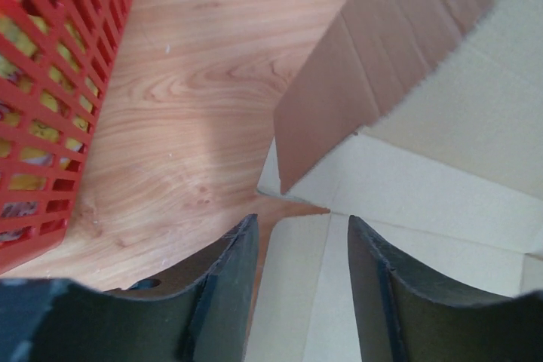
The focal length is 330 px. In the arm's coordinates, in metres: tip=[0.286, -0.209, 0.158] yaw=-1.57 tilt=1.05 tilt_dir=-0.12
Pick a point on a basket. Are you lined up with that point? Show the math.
Basket: at (49, 39)
Going straight down, the gripper lands at: (266, 227)
Gap right in the picture ≈ -0.124 m
Gap up in the picture ≈ 0.088 m
Picture right, in the arm's axes = (cos(yaw), sin(yaw)) = (cos(-1.57), sin(-1.57)) = (0.001, -1.000)
Picture up, in the arm's axes = (-sin(yaw), cos(yaw)) = (1.000, 0.001)
Move = gap right · picture right + gap up · picture up = -0.124 · (0.001, -1.000) + 0.088 · (1.000, 0.001) = (0.088, 0.124) m
Goal = tip + move = (0.286, -0.209) + (0.088, 0.124) = (0.374, -0.085) m
Distance to move = √(0.088² + 0.124²) = 0.152 m
Lined up (within 0.02 m)? 0.152 ≥ 0.02, so no
